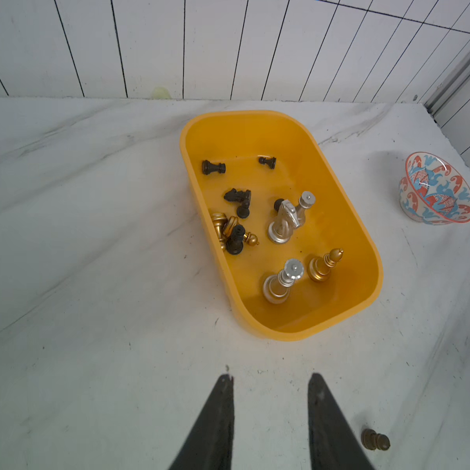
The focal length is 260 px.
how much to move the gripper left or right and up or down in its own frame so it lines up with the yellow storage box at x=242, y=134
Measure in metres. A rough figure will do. Left 0.03 m, up 0.04 m.
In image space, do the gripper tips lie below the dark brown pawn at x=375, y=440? No.
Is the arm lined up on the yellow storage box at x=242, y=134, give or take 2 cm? No.
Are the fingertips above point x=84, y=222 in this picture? No.
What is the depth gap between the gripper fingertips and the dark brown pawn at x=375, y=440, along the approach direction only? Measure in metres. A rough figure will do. 0.07 m.
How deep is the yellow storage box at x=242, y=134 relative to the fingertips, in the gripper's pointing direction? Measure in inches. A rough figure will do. 11 in.
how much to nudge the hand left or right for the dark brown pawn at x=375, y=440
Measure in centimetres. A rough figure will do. Right 10 cm.
